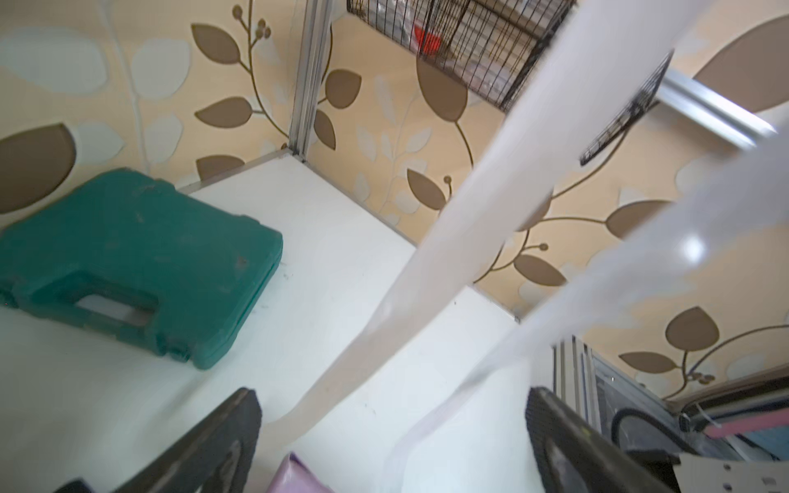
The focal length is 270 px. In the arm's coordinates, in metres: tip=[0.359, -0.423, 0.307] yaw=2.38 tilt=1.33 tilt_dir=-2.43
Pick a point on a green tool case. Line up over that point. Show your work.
Green tool case: at (128, 265)
Spot straight below the gripper: below the image
Offset right in the image ~ -0.230 m
Offset up in the image ~ 0.177 m
Image right, in the arm's axes = (cos(yaw), sin(yaw)) = (cos(2.38), sin(2.38)) = (-0.724, 0.690)
Image up, in the arm's axes = (-sin(yaw), cos(yaw)) = (-0.690, -0.724)
Move = offset right * image right + offset up * image up = -0.230 * (-0.724, 0.690) + 0.177 * (-0.690, -0.724) = (0.044, -0.287) m
Target = tip + move = (0.359, -0.423) + (0.044, -0.287) = (0.403, -0.710) m
Length of the move = sqrt(0.044**2 + (-0.287)**2) = 0.290 m
Lined up before moving (within 0.02 m)? 0.290 >= 0.02, so no
